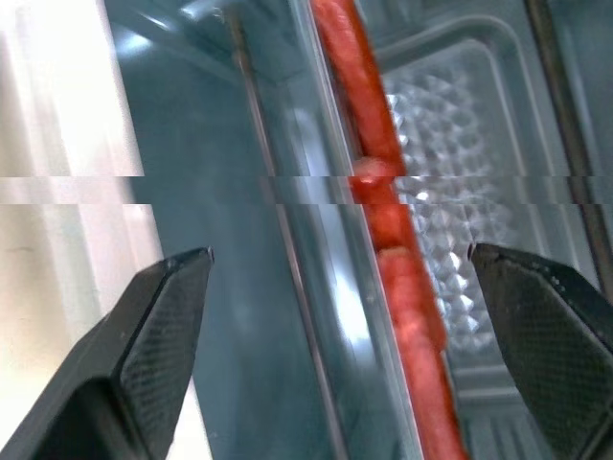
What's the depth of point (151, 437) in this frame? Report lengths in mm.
Approximately 64 mm
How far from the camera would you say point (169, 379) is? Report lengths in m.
Approximately 0.070 m
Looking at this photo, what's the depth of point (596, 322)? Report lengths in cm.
Approximately 6.2 cm
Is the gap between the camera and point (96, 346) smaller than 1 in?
Nope
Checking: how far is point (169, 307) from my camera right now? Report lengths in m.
Approximately 0.073 m
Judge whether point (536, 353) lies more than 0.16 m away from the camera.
Nope
